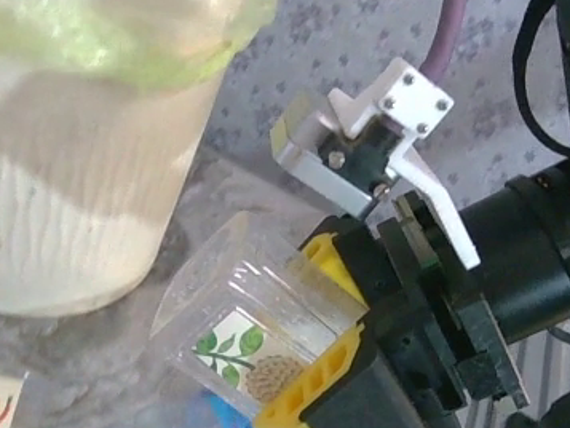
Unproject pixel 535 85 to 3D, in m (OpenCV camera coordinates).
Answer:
(0.257, -0.131, 0.661)

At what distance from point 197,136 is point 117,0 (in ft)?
0.520

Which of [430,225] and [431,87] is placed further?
[430,225]

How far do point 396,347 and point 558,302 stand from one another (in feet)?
0.218

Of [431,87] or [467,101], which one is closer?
[431,87]

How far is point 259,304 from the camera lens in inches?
9.04

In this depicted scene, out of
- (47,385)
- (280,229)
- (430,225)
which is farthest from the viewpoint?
(280,229)

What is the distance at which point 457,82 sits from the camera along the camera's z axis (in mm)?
691

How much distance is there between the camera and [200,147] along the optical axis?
76.4cm

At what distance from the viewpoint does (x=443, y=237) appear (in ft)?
0.776

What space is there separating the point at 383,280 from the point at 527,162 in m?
0.488

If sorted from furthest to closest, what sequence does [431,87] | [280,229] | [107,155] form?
1. [280,229]
2. [107,155]
3. [431,87]

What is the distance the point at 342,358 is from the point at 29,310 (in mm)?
342

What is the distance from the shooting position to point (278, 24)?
2.419 ft

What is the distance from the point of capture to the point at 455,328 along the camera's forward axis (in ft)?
0.696

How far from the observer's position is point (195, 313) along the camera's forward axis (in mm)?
228

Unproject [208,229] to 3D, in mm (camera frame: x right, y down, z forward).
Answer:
(-79, 16, 646)

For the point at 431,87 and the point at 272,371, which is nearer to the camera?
the point at 431,87

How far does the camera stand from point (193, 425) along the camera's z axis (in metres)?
0.462

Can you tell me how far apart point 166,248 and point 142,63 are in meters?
0.281

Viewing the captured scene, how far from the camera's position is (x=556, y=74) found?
2.127 ft

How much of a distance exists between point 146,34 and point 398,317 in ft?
0.701

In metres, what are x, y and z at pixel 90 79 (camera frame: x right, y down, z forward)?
(-0.107, -0.074, 0.348)
